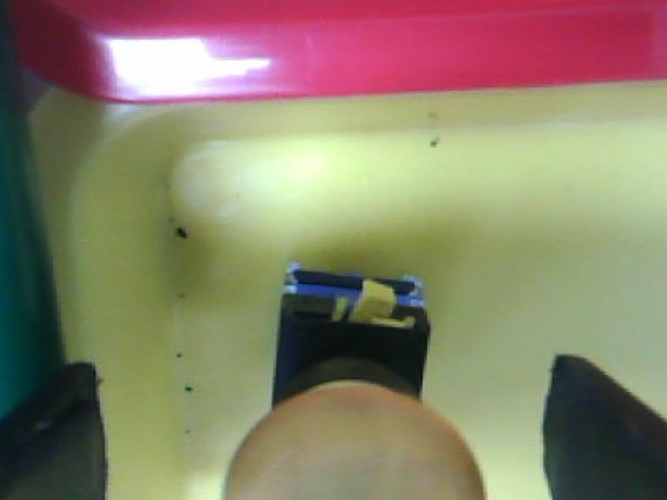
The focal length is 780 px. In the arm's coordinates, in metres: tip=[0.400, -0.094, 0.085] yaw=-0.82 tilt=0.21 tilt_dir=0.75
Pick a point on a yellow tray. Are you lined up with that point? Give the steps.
Yellow tray: pixel (640, 227)
Going straight down, the gripper lands at: (343, 423)
Gap right in the image ≈ 0.072 m
Gap up in the image ≈ 0.015 m
Image right, in the arm's axes = (cos(yaw), sin(yaw)) = (cos(-0.82), sin(-0.82)) = (0.682, -0.731)
Image up, in the arm's axes = (-sin(yaw), cos(yaw)) = (0.731, 0.682)
Move = gap right × image right + gap up × image up = 0.072 × (0.682, -0.731) + 0.015 × (0.731, 0.682) = (0.060, -0.042) m
Goal = tip + move = (0.400, -0.094) + (0.060, -0.042) = (0.460, -0.136) m
Distance to move = √(0.060² + (-0.042)²) = 0.073 m
Lined up (within 0.02 m)? 0.073 ≥ 0.02, so no
